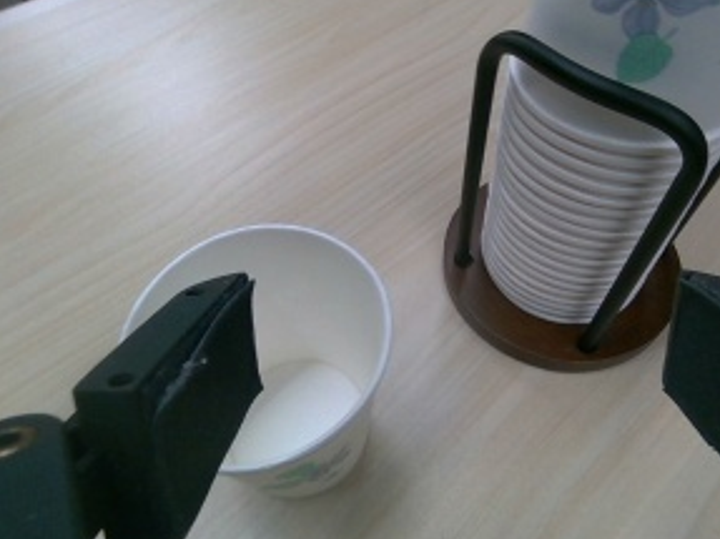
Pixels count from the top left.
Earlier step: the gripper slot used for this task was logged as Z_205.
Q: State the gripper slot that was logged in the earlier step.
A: Slot Z_205
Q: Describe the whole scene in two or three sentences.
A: A white paper cup stands open on a light wood-grain surface, with a dark gripper finger reaching over it. To its right, a stack of similar cups is held upside down in a stand with a brown round base and black bars. Part of another dark gripper finger shows at the right edge.
Q: depth from camera for the single white paper cup at [287, 369]
A: About 0.229 m.
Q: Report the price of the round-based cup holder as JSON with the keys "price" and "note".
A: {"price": null, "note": "The price can't be told from the photo."}
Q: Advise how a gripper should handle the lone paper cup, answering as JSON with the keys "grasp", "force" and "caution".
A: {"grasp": "pinch the wall with one finger inside and one outside, or hold the cup around its sides", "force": "light", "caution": "squeezing too hard could crumple the thin wall"}
Q: Give me the depth of the surface at [154, 407].
A: About 0.069 m.
Q: What is the depth value of the surface at [1, 455]?
A: About 0.065 m.
